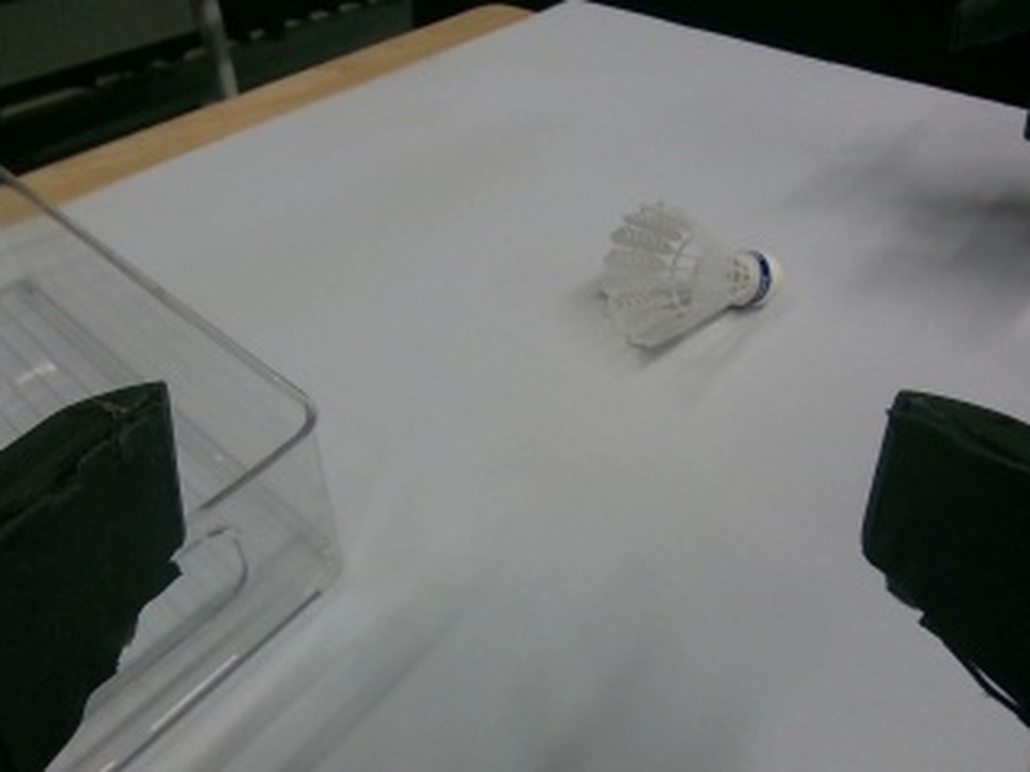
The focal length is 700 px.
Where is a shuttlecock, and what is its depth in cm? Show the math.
Pixel: (671, 281)
Edges: (660, 203), (706, 320)
Span in pixels = √((706 − 660)² + (320 − 203)²) = 126 px
Real span ≈ 5.6 cm
Depth = focal length × real span ÷ span in pixels = 700 × 5.6 ÷ 126 = 31.1 cm
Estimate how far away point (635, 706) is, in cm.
20.7
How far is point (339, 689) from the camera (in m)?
0.211
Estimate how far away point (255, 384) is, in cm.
20.3
